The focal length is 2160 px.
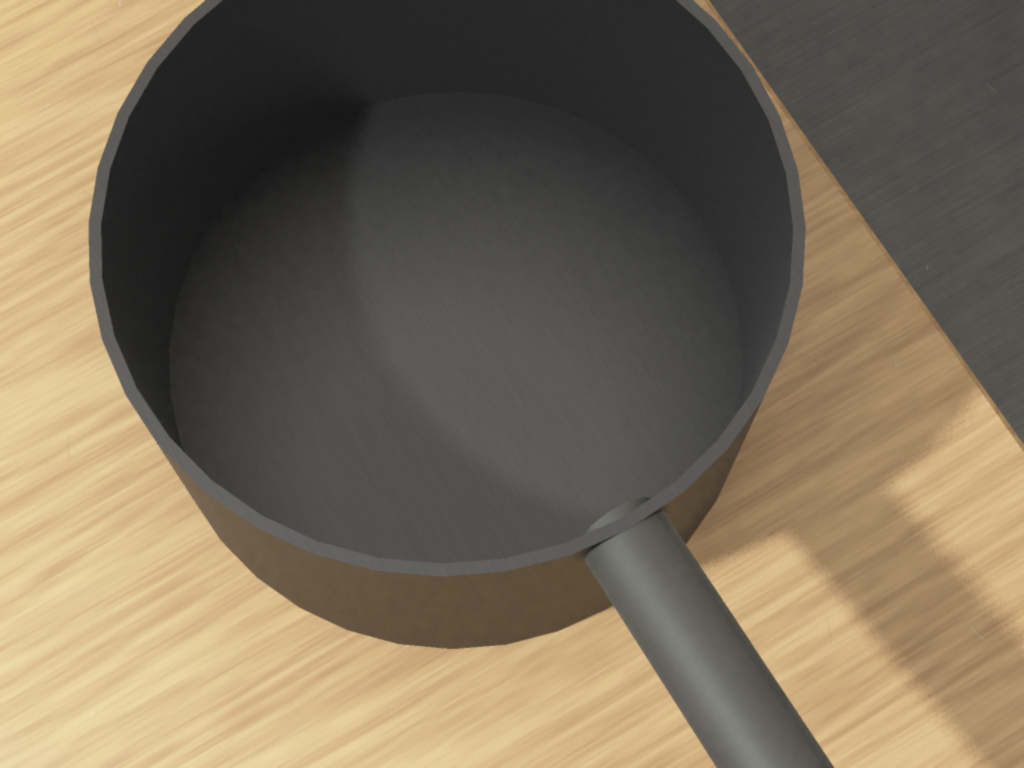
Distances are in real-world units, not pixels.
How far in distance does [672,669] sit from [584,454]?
121 millimetres

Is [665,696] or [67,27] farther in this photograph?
[67,27]

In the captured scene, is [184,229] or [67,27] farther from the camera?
[67,27]

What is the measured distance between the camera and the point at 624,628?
1.899ft

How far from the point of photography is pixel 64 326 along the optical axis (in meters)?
0.606

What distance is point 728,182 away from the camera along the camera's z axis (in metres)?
0.573

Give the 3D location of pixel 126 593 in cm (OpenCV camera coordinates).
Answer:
(-10.4, 5.6, 58.2)

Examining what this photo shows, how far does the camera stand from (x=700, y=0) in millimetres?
638

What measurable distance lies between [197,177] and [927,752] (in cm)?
24.7

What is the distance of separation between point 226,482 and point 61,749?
0.083m

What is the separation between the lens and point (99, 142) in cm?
62.3

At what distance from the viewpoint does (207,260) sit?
23.92 inches

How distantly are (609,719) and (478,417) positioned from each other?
89 millimetres

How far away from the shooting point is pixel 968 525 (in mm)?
588

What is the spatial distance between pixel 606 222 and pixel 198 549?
0.146 m

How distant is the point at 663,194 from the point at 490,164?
0.050 meters

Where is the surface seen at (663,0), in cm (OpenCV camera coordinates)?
(3.8, -9.5, 53.7)

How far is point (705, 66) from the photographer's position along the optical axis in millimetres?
544

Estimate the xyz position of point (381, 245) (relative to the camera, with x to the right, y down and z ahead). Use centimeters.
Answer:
(-3.7, -3.9, 60.9)

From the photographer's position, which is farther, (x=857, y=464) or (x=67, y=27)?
(x=67, y=27)

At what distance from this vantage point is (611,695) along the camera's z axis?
1.881 ft
